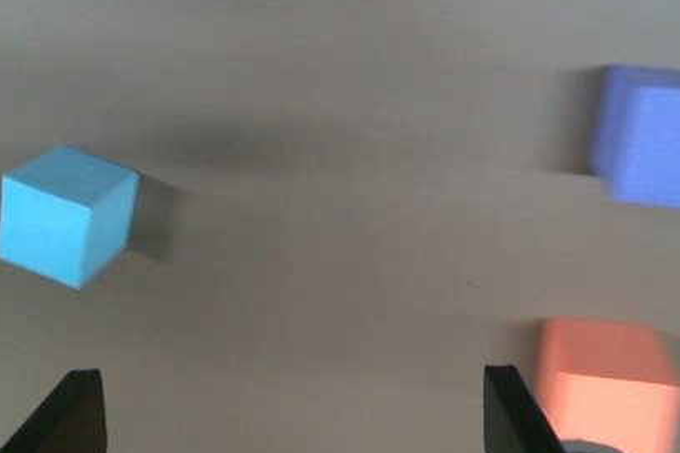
Operator: If one person said the orange block @ column 609, row 383 is left of the blue block @ column 69, row 200 and another said the blue block @ column 69, row 200 is left of the orange block @ column 609, row 383, which claim would be right, the first claim or the second claim?
Robot: the second claim
Operator: If the camera were pointing due north, would the orange block @ column 609, row 383 be west or east of the blue block @ column 69, row 200?
Robot: east
